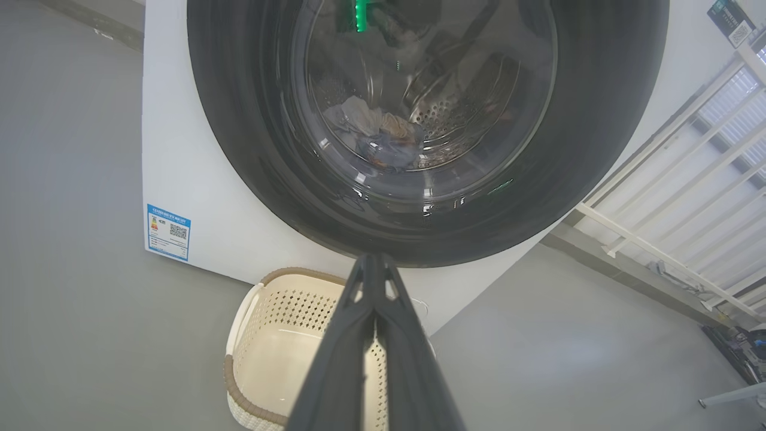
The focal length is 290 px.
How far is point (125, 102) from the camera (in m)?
0.78
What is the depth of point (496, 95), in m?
0.35
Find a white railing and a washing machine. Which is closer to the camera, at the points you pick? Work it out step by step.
White railing: at (679, 205), depth: about 135.5 cm
Washing machine: at (456, 123), depth: about 39.9 cm
Depths: 39.9 < 135.5
Closer: washing machine
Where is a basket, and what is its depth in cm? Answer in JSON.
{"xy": [285, 310], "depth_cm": 51.6}
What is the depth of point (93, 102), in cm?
73.2
